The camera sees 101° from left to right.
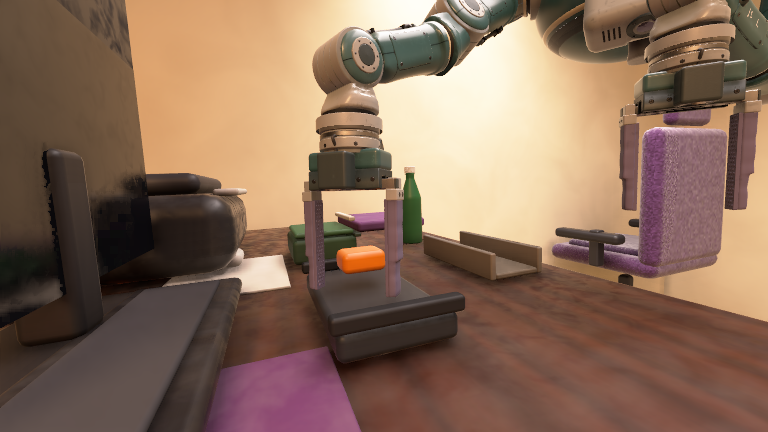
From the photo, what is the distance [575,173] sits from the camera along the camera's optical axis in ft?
6.423

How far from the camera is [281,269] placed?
604mm

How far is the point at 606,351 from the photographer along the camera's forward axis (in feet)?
0.926

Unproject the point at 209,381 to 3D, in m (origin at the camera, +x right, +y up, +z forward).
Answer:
(-0.123, -0.117, 0.224)

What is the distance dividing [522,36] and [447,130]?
70.8 cm

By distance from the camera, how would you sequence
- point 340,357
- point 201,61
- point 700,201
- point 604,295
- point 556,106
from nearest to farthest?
1. point 340,357
2. point 604,295
3. point 201,61
4. point 700,201
5. point 556,106

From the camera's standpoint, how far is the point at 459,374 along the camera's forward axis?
0.258 meters

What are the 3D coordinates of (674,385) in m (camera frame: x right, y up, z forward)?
(0.213, -0.124, 0.233)

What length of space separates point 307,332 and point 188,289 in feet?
0.585

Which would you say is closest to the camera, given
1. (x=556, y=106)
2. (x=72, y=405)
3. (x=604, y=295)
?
(x=72, y=405)

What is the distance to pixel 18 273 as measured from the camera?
0.779 feet

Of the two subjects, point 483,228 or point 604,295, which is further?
point 483,228

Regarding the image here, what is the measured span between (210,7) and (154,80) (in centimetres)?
35.5

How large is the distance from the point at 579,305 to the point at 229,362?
39.1 cm

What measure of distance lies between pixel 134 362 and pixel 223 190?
0.448m

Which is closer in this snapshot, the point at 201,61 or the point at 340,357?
the point at 340,357

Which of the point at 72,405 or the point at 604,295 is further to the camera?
the point at 604,295

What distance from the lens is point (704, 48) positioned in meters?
0.313

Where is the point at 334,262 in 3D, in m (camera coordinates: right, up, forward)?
(-0.073, -0.069, 0.469)

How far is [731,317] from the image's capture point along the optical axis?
1.102ft

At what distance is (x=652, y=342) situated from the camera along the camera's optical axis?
0.294m

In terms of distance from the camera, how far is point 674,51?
32.7cm

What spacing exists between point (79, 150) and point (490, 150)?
1684 millimetres
